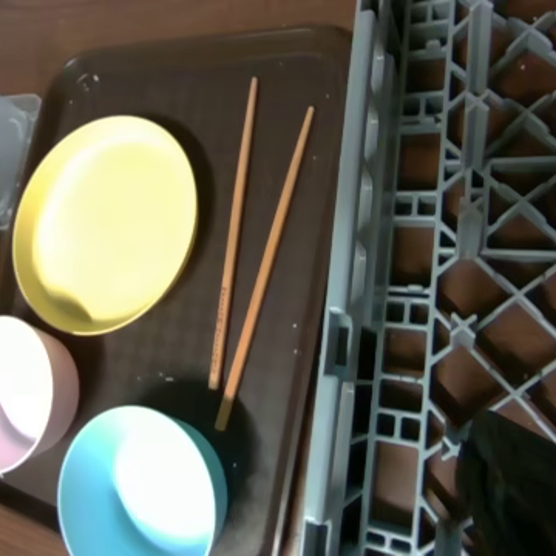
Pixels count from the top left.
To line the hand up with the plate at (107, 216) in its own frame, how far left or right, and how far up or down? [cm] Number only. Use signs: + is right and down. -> (-8.7, 6.0)
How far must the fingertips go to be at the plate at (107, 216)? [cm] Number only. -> 35.2
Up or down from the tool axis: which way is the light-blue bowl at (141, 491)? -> down
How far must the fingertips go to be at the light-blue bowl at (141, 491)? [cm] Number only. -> 29.9
